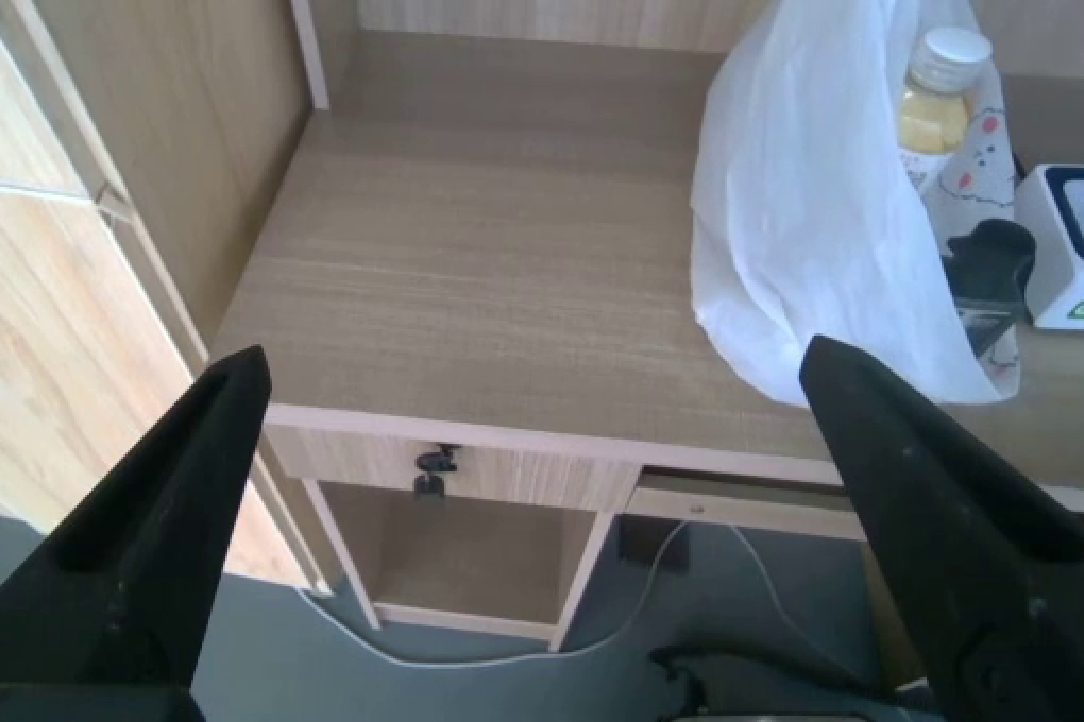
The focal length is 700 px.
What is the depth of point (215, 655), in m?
1.068
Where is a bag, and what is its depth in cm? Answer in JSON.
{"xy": [815, 258], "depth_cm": 39.7}
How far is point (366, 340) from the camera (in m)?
0.484
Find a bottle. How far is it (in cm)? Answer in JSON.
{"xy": [951, 54], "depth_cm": 39.3}
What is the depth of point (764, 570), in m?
1.115
